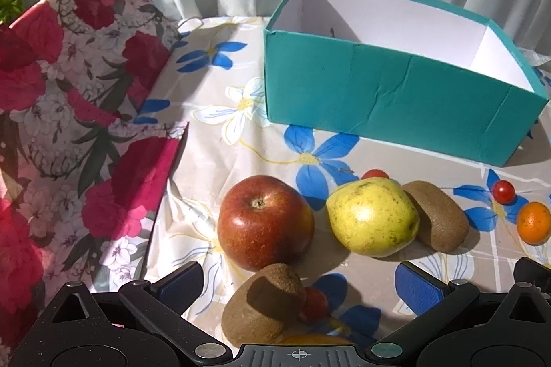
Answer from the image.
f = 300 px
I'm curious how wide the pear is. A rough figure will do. 6 centimetres
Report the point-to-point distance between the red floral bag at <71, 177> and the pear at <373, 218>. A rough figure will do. 29 centimetres
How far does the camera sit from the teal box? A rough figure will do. 23 centimetres
